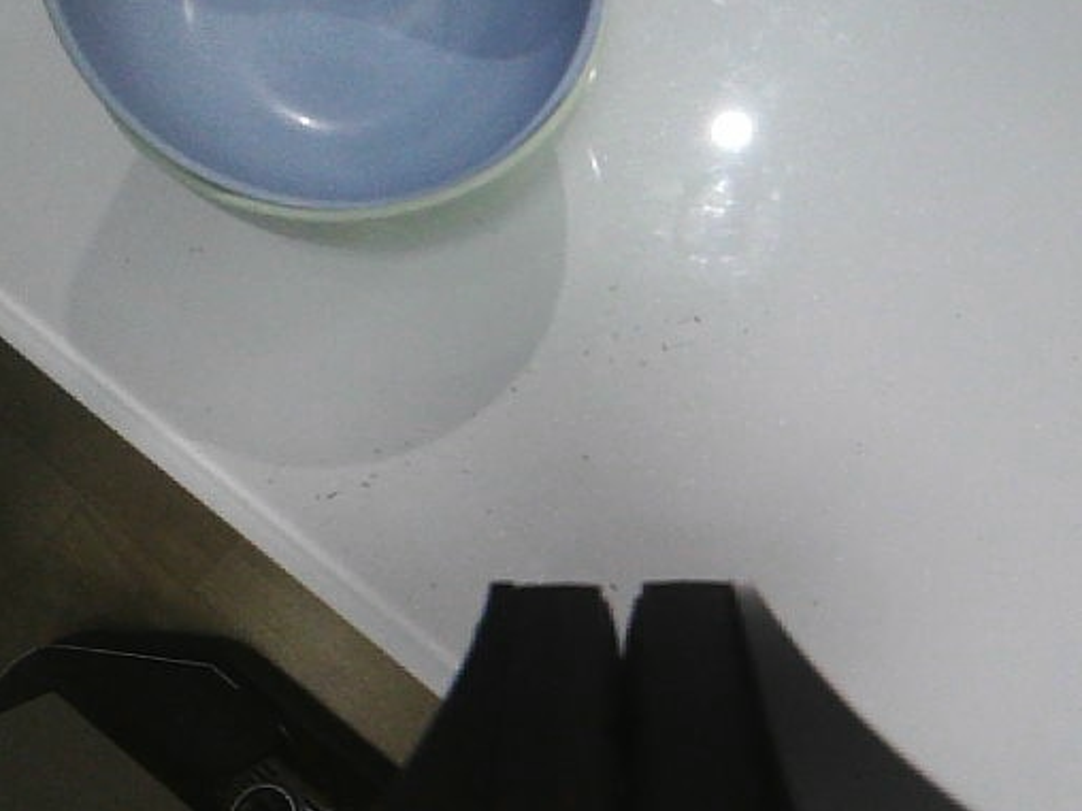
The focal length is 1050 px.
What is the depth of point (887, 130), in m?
0.336
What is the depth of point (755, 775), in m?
0.086
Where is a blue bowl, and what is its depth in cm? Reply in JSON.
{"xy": [333, 54], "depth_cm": 33.1}
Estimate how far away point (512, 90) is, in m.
0.306
